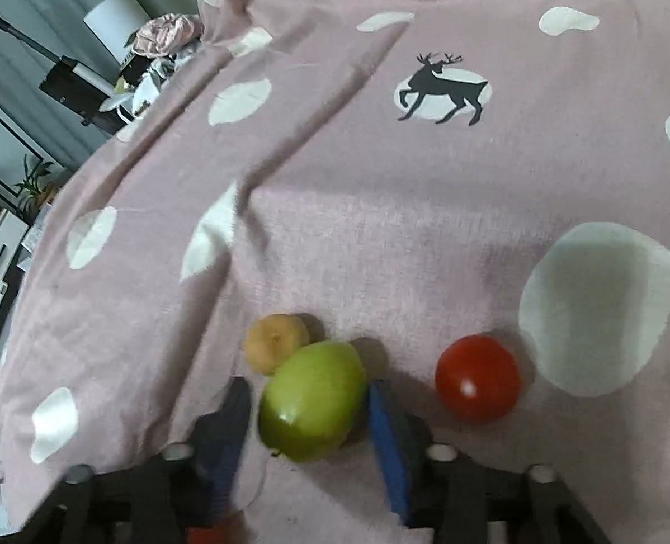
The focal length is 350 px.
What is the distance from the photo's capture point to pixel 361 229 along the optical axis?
5.47 inches

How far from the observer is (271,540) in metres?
0.105

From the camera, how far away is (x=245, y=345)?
0.136 meters

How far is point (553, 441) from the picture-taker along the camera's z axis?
95 millimetres

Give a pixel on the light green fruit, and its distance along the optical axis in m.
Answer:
[311,400], 0.102 m

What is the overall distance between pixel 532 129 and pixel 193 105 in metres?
0.330

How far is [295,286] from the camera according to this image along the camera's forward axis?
15.5 cm

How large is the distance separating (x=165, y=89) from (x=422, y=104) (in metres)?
0.318

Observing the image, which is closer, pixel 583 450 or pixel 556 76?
pixel 583 450

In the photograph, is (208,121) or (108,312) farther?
(208,121)

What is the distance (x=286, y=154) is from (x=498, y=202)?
11.9 centimetres

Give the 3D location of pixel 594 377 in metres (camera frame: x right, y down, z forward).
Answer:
(0.100, 0.037, 0.098)

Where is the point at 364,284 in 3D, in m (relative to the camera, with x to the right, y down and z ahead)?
(0.012, 0.005, 0.142)

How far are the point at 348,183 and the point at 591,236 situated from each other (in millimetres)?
106

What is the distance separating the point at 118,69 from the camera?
0.999 metres

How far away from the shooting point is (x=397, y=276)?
0.445ft

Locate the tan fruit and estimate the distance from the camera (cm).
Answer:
[272, 347], 12.8 cm

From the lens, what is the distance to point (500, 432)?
0.104m

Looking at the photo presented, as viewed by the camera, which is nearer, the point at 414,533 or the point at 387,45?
the point at 414,533
